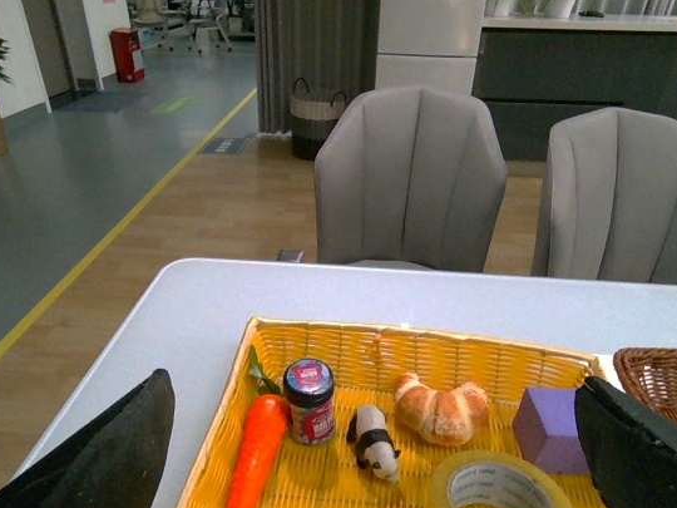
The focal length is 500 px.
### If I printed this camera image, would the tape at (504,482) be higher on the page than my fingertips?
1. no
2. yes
1

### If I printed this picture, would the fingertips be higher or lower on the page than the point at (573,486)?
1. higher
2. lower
1

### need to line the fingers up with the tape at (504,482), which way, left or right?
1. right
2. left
1

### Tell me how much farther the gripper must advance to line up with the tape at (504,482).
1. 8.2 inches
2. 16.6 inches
1

